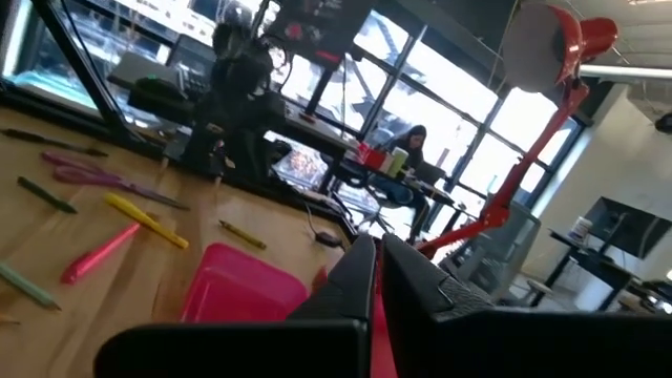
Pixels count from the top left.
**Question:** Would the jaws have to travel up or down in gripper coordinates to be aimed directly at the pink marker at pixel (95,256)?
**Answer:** down

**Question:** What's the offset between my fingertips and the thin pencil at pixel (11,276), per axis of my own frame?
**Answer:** left: 298 mm, then down: 117 mm, then forward: 152 mm

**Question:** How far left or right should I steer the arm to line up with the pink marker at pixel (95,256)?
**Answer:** left: 268 mm

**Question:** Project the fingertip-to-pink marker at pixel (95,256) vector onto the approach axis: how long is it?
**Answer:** 209 mm

